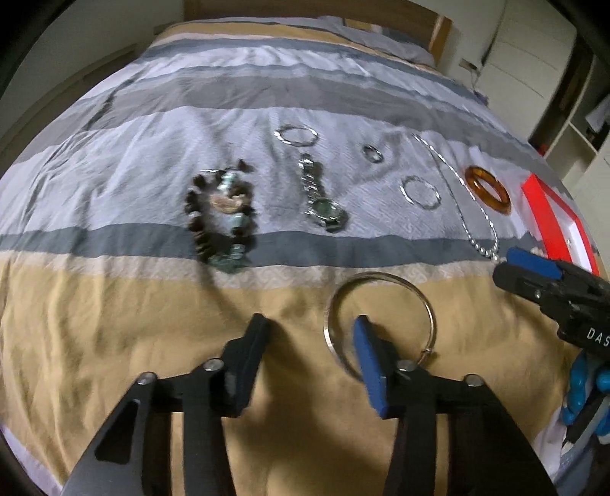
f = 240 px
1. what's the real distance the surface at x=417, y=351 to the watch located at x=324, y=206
11.1 centimeters
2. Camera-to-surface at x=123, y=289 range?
10.5 centimeters
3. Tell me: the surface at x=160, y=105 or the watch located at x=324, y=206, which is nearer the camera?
the watch located at x=324, y=206
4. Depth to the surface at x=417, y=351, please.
11.6 centimeters
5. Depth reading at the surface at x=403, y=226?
16.2 centimeters
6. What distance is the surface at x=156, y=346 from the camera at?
9.6 centimeters
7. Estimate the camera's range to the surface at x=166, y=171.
15.5 centimeters
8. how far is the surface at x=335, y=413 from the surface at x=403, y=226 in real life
13.2 centimeters
